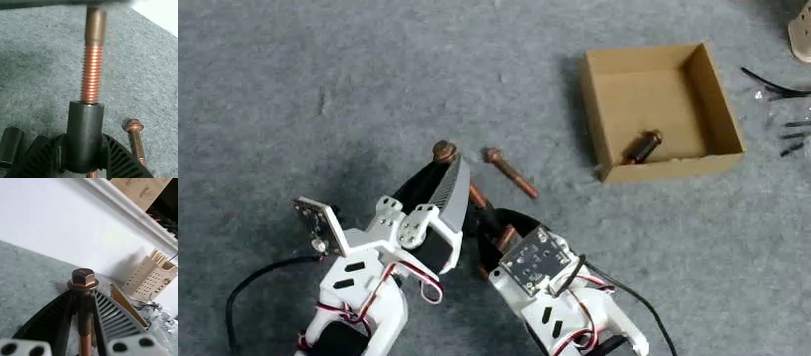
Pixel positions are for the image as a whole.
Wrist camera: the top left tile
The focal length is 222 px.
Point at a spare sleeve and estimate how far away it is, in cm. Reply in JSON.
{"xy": [8, 148], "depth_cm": 18.7}
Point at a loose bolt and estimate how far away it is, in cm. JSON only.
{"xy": [136, 139], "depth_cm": 23.5}
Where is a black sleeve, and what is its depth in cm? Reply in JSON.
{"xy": [85, 135], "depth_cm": 11.7}
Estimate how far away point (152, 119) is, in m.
0.28
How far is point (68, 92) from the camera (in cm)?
26.6
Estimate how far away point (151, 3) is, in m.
0.46
